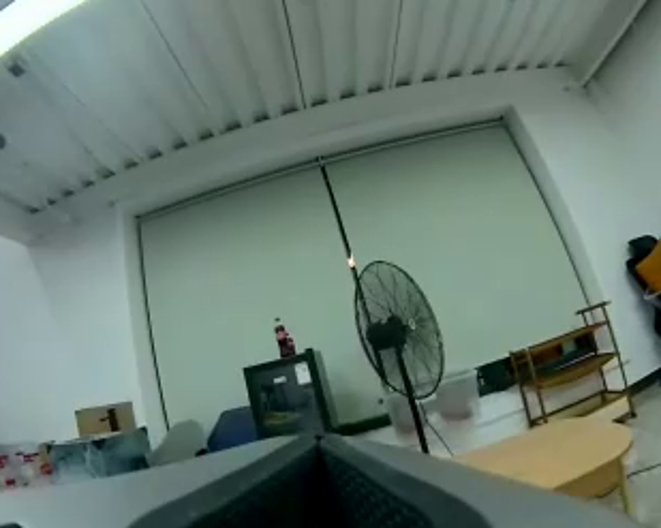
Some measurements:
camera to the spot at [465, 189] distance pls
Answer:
about 2518 mm
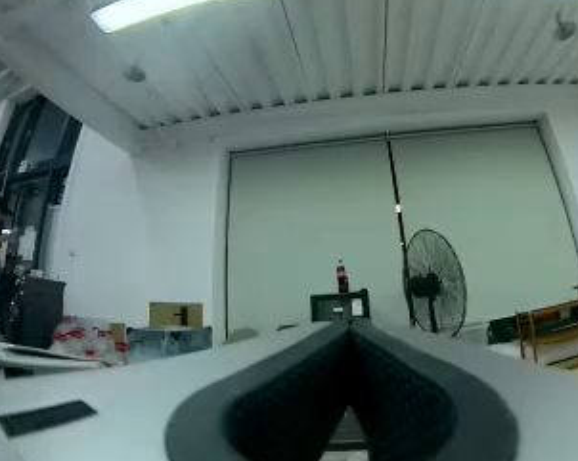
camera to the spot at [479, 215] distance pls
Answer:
about 2322 mm
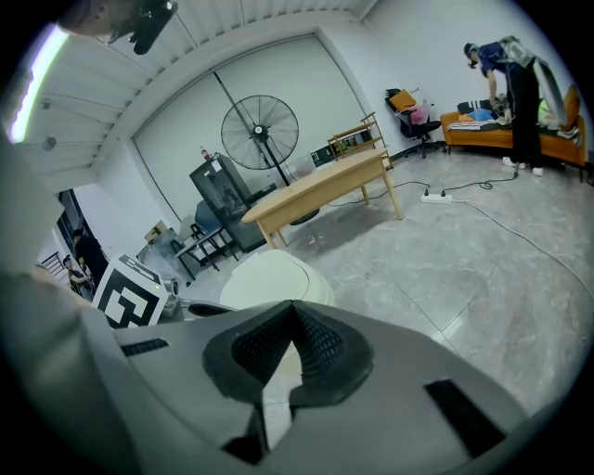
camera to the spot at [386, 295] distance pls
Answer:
about 487 mm
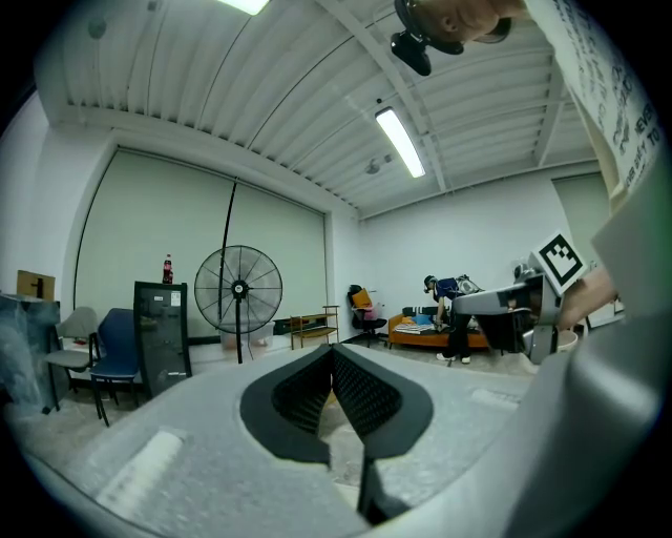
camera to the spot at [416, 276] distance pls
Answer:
about 2768 mm
